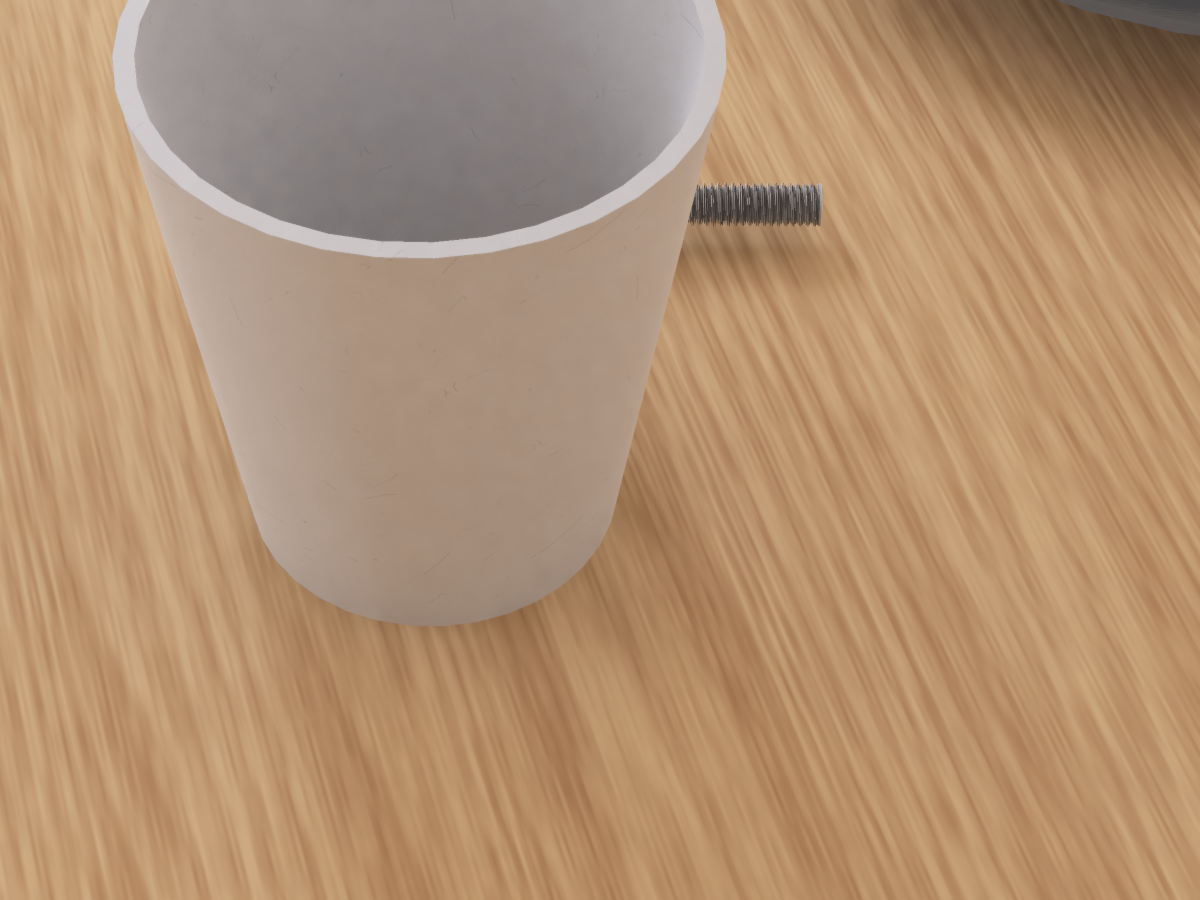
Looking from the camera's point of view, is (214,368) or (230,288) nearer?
(230,288)

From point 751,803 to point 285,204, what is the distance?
0.394 ft

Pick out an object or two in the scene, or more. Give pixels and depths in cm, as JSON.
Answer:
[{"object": "cup", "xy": [424, 358], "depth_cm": 39.3}]

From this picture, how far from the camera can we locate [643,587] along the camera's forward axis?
1.507 ft

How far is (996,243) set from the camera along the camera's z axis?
20.25 inches

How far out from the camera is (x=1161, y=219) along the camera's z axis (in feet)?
1.70

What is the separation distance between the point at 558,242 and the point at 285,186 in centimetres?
8.8

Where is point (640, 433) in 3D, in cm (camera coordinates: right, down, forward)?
(0.7, -0.3, 48.2)

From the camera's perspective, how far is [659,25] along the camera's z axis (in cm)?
42.4

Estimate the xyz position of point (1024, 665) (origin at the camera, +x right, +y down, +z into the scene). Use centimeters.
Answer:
(6.7, 3.4, 45.0)

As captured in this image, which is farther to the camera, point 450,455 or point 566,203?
point 566,203

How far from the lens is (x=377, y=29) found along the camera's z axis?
1.466 ft

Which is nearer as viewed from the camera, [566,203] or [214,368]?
[214,368]

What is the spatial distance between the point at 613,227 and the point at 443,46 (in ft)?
0.25

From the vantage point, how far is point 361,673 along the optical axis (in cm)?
44.6

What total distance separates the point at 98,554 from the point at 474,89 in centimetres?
9.6

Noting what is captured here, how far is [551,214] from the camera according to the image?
463 millimetres

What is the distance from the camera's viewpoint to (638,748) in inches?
17.25
